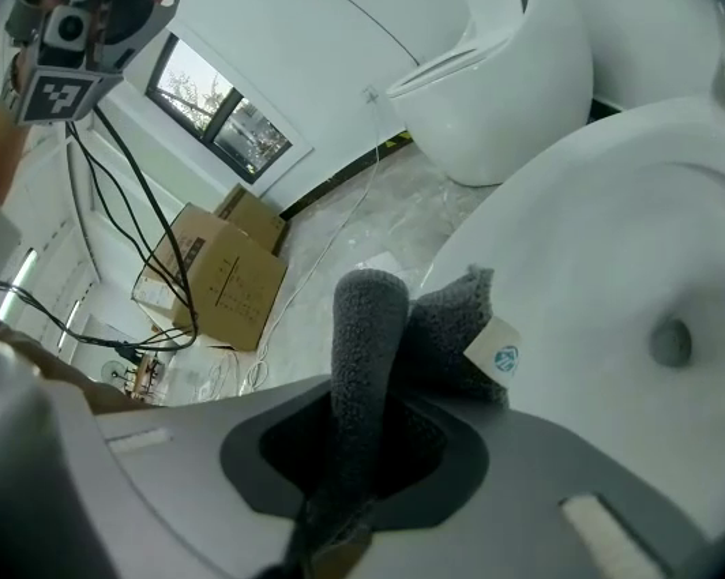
please estimate depth for point (333, 100)
(Unit: inches)

38.9

How far back from the lens is the grey cloth at (369, 323) in inches?

3.4

For this image, determine the depth of point (267, 225). (Unit: inches)

58.1

